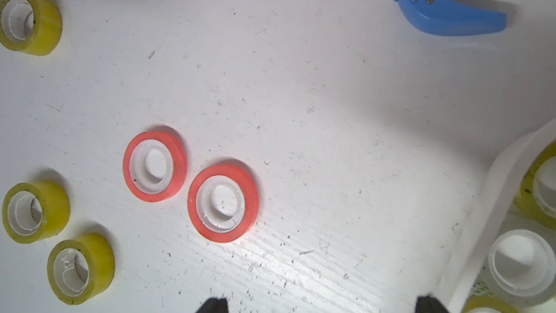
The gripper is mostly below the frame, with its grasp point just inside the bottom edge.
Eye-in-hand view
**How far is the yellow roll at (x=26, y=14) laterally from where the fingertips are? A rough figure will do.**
10in left

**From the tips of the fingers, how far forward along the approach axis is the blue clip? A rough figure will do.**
approximately 5in

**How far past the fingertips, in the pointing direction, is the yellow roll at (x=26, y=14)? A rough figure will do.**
approximately 8in

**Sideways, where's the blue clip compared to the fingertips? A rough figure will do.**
3in right

